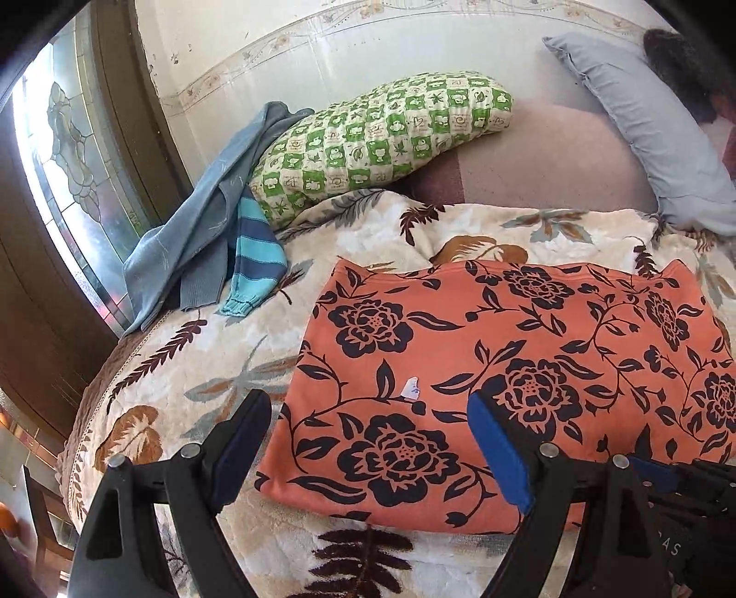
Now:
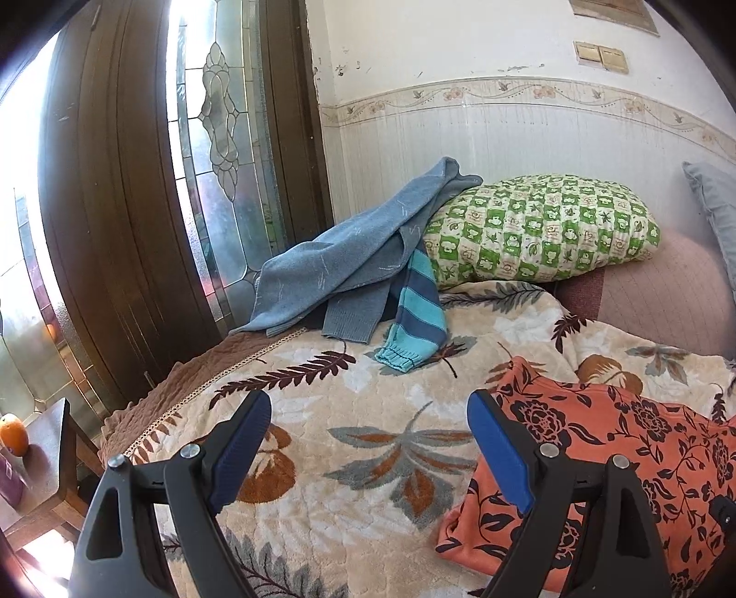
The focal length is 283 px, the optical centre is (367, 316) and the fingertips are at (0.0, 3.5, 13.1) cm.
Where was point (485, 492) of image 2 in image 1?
[299, 416]
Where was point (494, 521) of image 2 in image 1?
[314, 447]
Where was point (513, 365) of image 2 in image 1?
[334, 270]
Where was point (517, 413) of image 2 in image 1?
[337, 318]
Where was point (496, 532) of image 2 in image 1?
[317, 460]
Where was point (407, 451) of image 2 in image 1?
[242, 391]
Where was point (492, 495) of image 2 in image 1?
[308, 416]
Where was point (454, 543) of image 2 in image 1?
[261, 477]
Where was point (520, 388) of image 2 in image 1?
[348, 293]
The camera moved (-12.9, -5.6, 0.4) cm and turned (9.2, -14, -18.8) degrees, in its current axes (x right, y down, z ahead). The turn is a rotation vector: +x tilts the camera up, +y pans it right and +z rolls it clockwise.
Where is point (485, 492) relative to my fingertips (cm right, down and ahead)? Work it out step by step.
In image 1: (299, 416)
Lens distortion: too large to triangulate
Estimated depth ≈ 18.8 cm
Right of the camera ≈ 9.9 cm
Down from the camera ≈ 14.8 cm
From the fingertips = (right, down, depth) − fingertips = (9.9, 14.8, 18.8) − (0.0, 3.5, 13.1) = (9.9, 11.3, 5.7) cm
Is that point where the fingertips would close? no
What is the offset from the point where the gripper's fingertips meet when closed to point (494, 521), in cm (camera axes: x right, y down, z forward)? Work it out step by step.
In image 1: (314, 447)
Lens distortion: too large to triangulate
Estimated depth ≈ 16.6 cm
Right of the camera ≈ 10.3 cm
Down from the camera ≈ 16.5 cm
From the fingertips = (right, down, depth) − fingertips = (10.3, 16.5, 16.6) − (0.0, 3.5, 13.1) = (10.3, 13.0, 3.5) cm
Is that point where the fingertips would close? no
